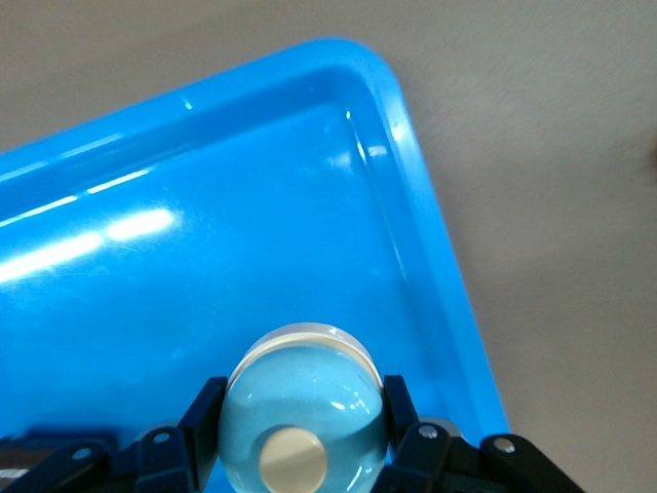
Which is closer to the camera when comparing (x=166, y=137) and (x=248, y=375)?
(x=248, y=375)

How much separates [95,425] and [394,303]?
197mm

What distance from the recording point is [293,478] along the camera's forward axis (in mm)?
114

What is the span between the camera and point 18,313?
23.2 cm

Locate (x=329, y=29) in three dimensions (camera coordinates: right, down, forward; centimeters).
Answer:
(-0.1, -12.2, 22.1)

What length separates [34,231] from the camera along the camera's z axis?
228 mm

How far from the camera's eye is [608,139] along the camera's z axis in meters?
0.228

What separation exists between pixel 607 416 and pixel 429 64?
0.240m

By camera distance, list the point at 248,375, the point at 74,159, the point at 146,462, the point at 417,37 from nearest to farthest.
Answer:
the point at 146,462, the point at 248,375, the point at 74,159, the point at 417,37

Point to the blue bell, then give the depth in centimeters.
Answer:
[303, 410], 12.0 centimeters

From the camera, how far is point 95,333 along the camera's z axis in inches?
9.23

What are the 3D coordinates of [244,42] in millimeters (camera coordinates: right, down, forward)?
(-48, -115, 221)

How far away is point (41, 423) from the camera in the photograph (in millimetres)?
240

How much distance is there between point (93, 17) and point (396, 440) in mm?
261

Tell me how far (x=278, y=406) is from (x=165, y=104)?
0.500 ft

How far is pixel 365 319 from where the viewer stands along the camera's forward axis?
23.5 cm

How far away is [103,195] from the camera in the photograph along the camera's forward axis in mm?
227

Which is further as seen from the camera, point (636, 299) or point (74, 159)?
point (636, 299)
